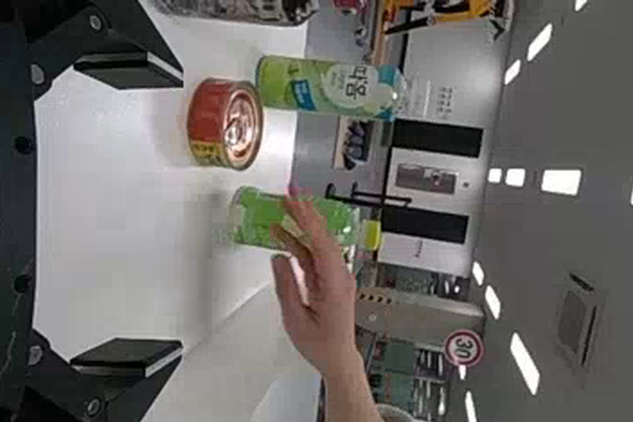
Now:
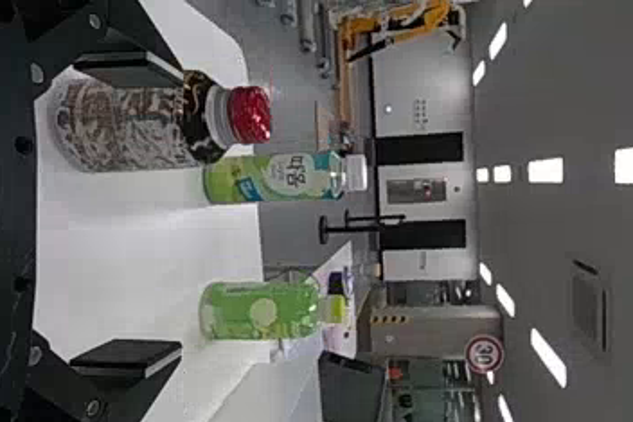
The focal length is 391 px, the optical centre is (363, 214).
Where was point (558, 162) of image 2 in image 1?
[575, 174]
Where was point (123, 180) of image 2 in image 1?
[186, 35]
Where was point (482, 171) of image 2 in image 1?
[496, 171]
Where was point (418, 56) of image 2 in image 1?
[454, 43]
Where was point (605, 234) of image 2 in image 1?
[608, 253]
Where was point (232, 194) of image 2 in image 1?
[285, 94]
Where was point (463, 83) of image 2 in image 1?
[494, 79]
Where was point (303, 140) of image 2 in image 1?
hidden
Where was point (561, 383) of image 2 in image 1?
[532, 389]
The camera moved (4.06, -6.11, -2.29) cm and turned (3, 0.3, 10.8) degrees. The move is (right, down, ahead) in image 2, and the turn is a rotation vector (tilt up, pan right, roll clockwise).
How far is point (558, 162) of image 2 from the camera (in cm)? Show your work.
In image 1: (575, 174)
Lens distortion: small
Without the rotation = (575, 174) rotated by (-3, -0.3, -10.8) degrees = (562, 156)
Shift in y = 156 − 162 = -6 px, too small to triangulate
Depth ≈ 432.5 cm
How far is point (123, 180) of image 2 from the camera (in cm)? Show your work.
In image 1: (186, 35)
Lens distortion: small
Without the rotation = (186, 35) rotated by (-3, -0.3, -10.8) degrees = (159, 94)
Shift in y = 94 − 180 = -86 px
Pixels from centre = 94 − 214 = -120 px
Depth = (focal length × move down − pixels from centre × move ahead) / shift = (391 × (-6.11) − (-120) × (-2.29)) / (-86) = (-2389.01 − 274.8) / (-86) = -2663.81 / (-86) = 31.0 cm
